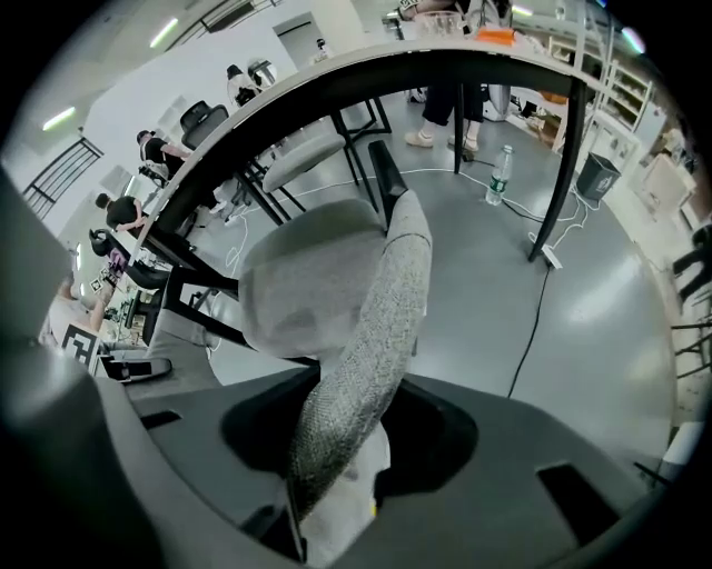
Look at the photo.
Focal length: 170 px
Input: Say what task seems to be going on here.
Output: The gripper seems to be taking hold of or moving a chair by a table.
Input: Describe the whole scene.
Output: A wide fisheye view shows a bright indoor workspace with a grey floor, where a grey fabric chair stands close to the camera beside a table with a curved-looking edge. A clear bottle with a green label stands on the floor among some cables. Several people are in the background, some of them near desks on the left.
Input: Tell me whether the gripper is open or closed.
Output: It's hard to tell, because the grey fabric object in front of the gripper hides how far apart its jaws are.
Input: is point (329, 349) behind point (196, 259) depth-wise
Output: No.
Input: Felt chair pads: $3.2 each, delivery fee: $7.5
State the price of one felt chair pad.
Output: $3.2
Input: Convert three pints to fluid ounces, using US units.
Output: Three US pints is 48 US fluid ounces.
